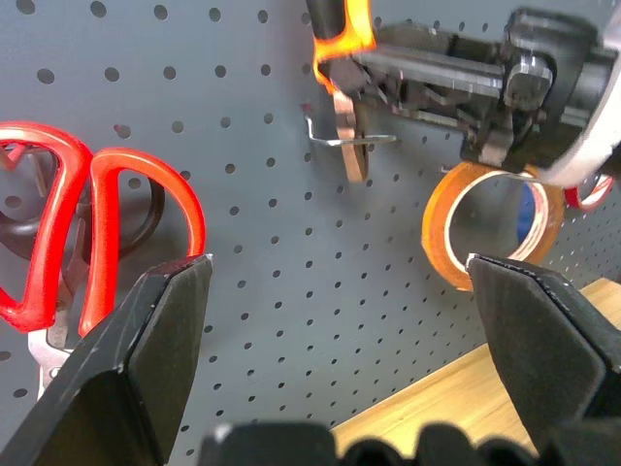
The range from the camera to the spot at column 348, row 344 is 0.32 m.
The actual distance between the spot at column 13, row 31 and the spot at column 583, row 310 is close to 0.22 m.
Seen from the camera, the spot at column 299, row 278 lies at a depth of 0.27 m.
